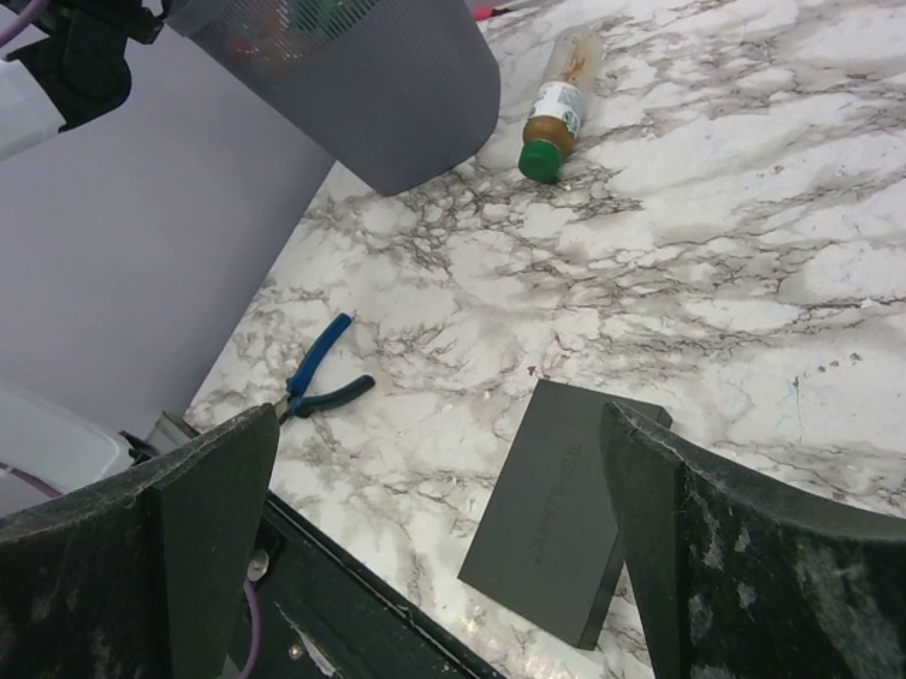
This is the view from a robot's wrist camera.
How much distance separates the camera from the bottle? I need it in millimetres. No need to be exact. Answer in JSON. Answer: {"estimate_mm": 533}
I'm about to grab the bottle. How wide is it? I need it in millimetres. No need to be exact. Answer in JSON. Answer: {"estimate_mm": 49}
